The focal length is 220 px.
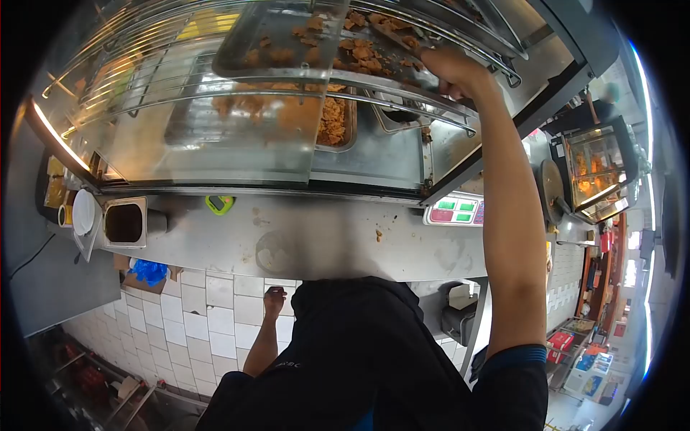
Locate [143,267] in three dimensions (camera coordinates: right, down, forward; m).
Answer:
(-0.992, 0.223, 0.757)

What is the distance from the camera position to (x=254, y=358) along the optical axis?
42.3 centimetres

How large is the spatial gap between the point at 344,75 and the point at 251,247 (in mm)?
434

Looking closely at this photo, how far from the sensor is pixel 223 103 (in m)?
0.36

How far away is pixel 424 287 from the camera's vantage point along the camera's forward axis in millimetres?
1284

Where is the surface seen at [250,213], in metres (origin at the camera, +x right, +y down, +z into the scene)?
(-0.222, -0.022, 0.509)

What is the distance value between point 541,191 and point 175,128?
4.493ft

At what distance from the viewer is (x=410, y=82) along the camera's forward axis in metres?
0.26

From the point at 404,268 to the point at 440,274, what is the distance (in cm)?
12.9

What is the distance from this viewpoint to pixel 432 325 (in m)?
1.28

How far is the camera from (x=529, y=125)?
0.19 m

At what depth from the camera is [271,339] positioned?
508mm

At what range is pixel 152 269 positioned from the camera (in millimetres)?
803

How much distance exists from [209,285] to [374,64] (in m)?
1.36

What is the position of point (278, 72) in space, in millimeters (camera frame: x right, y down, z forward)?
(-67, -159, 188)

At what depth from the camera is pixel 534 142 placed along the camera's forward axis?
0.77 metres
